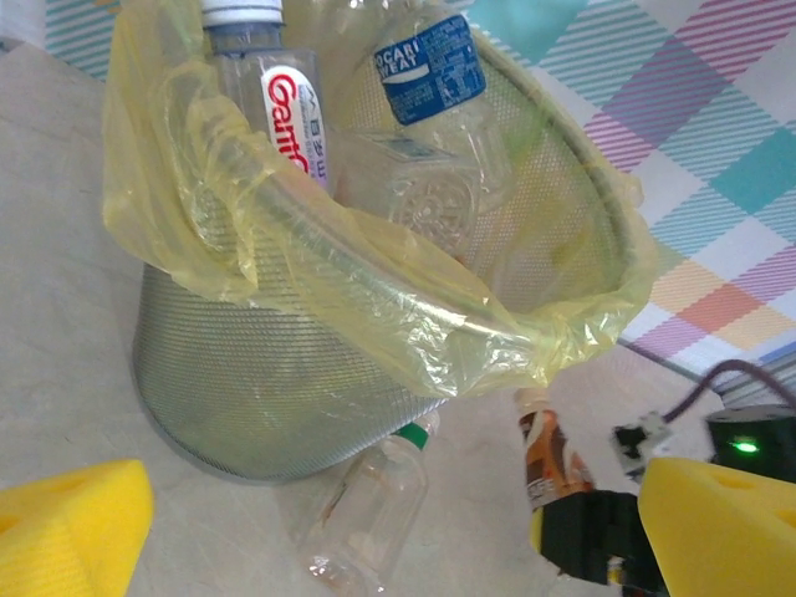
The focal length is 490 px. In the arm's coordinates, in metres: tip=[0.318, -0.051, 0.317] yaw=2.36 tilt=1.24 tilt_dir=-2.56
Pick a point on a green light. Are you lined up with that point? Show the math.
Green light: pixel (744, 445)
Going straight down, the gripper lands: below the picture
Offset right in the picture: about 0.277 m
Offset up in the picture: about 0.093 m
Picture right, in the arm's axes = (cos(yaw), sin(yaw)) = (cos(2.36), sin(2.36)) = (-0.710, 0.704)
Picture up, in the arm's axes = (-sin(yaw), cos(yaw)) = (-0.704, -0.710)
Move = offset right * picture right + offset up * picture up = 0.277 * (-0.710, 0.704) + 0.093 * (-0.704, -0.710) = (-0.262, 0.129) m
New position = tip + move = (0.318, -0.051) + (-0.262, 0.129) = (0.056, 0.078) m
Length of the move = sqrt((-0.262)^2 + 0.129^2) = 0.292 m
Lined up (within 0.02 m)? 0.292 >= 0.02, so no
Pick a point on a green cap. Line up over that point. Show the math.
Green cap: pixel (413, 434)
Going straight down, the gripper lands: below the picture
Offset right in the picture: about 0.166 m
Offset up in the picture: about 0.156 m
Picture right, in the arm's axes = (cos(yaw), sin(yaw)) = (cos(2.36), sin(2.36)) = (-0.710, 0.704)
Picture up, in the arm's axes = (-sin(yaw), cos(yaw)) = (-0.704, -0.710)
Move = offset right * picture right + offset up * picture up = 0.166 * (-0.710, 0.704) + 0.156 * (-0.704, -0.710) = (-0.228, 0.006) m
New position = tip + move = (0.318, -0.051) + (-0.228, 0.006) = (0.090, -0.045) m
Length of the move = sqrt((-0.228)^2 + 0.006^2) = 0.228 m
Lined up before the move (within 0.02 m)? 0.228 >= 0.02, so no
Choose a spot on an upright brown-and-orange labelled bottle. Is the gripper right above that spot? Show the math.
Upright brown-and-orange labelled bottle: pixel (555, 464)
Going straight down, the gripper lands: below the picture
Offset right in the picture: about 0.277 m
Offset up in the picture: about 0.135 m
Picture right, in the arm's axes = (cos(yaw), sin(yaw)) = (cos(2.36), sin(2.36)) = (-0.710, 0.704)
Picture up, in the arm's axes = (-sin(yaw), cos(yaw)) = (-0.704, -0.710)
Move = offset right * picture right + offset up * picture up = 0.277 * (-0.710, 0.704) + 0.135 * (-0.704, -0.710) = (-0.292, 0.099) m
New position = tip + move = (0.318, -0.051) + (-0.292, 0.099) = (0.026, 0.048) m
Length of the move = sqrt((-0.292)^2 + 0.099^2) = 0.308 m
Lined up (within 0.02 m)? 0.308 >= 0.02, so no
